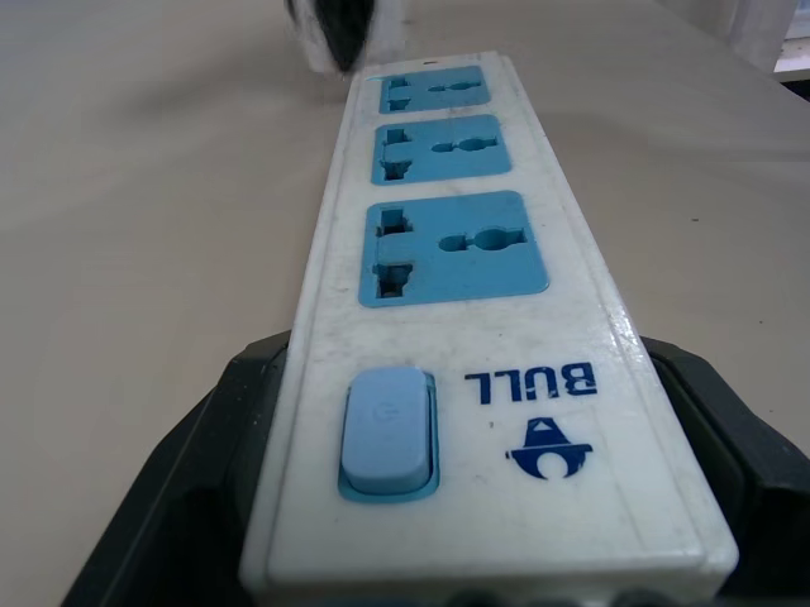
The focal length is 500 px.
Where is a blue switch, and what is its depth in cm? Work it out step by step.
Position in the image: (389, 430)
Edge pixels: (388, 367), (388, 501)
Apparent size = 501 - 367 = 134 px
Actual size ≈ 1.8 cm
Distance = focal length × actual size / apparent size = 500 × 1.8 / 134 = 6.7 cm
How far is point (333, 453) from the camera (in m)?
0.06
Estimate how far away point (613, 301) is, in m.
0.08
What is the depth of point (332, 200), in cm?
11.2
